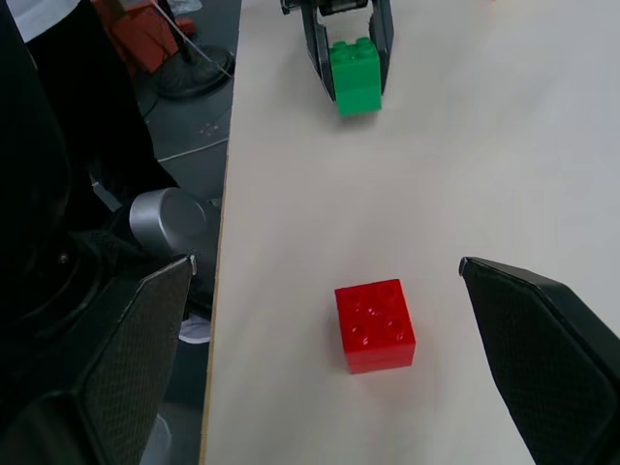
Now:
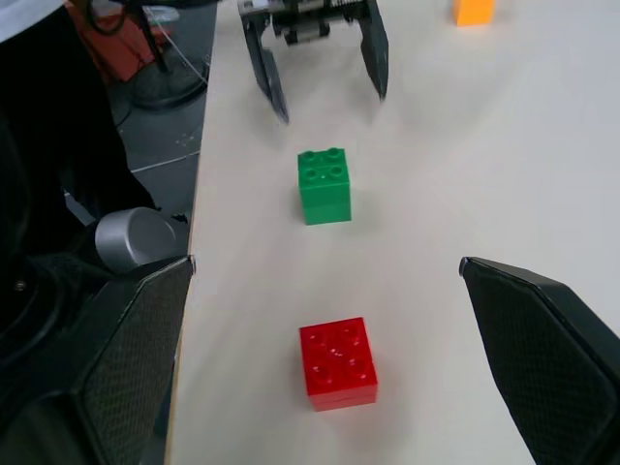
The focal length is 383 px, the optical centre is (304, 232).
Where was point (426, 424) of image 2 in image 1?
[464, 386]
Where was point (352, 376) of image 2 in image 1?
[389, 335]
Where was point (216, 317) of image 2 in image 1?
[250, 285]
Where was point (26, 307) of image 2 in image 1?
[69, 278]
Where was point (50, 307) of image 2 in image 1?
[91, 279]
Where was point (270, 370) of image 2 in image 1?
[305, 335]
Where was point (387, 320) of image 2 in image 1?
[421, 285]
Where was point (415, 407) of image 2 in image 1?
[452, 369]
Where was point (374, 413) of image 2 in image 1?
[410, 375]
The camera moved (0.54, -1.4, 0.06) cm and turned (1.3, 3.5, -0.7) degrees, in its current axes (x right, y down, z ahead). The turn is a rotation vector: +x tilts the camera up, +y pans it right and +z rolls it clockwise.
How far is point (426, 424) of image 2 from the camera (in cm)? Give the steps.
Match in image 1: (464, 386)
Lens distortion: small
Without the rotation = (464, 386) rotated by (-1.3, -3.5, 0.7) degrees = (437, 394)
Parallax in y = 394 - 424 = -30 px
Pixels from centre = 394 - 232 = 162 px
Depth = (focal length · move down - pixels from centre · move ahead) / parallax = (383 · (-1.4) - 162 · 0.06) / (-30) = (-536.2 - 9.72) / (-30) = -545.92 / (-30) = 18.2 cm
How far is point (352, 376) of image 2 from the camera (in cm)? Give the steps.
Match in image 1: (389, 335)
Lens distortion: small
Without the rotation = (389, 335) rotated by (-1.3, -3.5, 0.7) degrees = (364, 344)
Parallax in y = 344 - 376 = -32 px
Pixels from centre = 344 - 232 = 112 px
Depth = (focal length · move down - pixels from centre · move ahead) / parallax = (383 · (-1.4) - 112 · 0.06) / (-32) = (-536.2 - 6.72) / (-32) = -542.92 / (-32) = 17.0 cm
